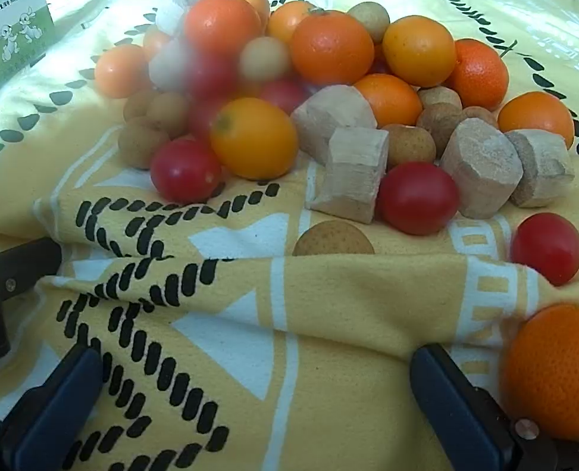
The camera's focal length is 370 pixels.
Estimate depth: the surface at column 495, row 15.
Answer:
11.0 inches.
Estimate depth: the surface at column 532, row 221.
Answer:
4.2 inches.
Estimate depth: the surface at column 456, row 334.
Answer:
3.8 inches.
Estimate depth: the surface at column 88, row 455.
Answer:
2.9 inches.
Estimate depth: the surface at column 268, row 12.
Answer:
7.3 inches.
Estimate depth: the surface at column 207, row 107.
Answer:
6.3 inches.
